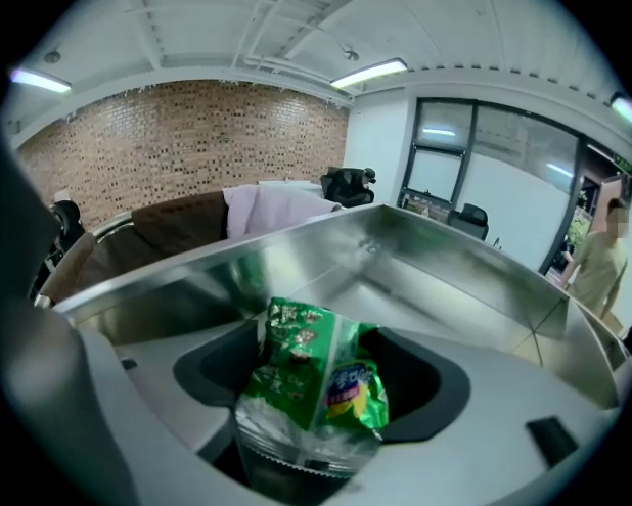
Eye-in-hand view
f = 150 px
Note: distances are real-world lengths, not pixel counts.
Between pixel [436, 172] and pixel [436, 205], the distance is 0.53 m.
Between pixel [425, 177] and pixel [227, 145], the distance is 3.17 m.
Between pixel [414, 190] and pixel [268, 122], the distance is 2.67 m.
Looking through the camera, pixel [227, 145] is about 1.92 m away.
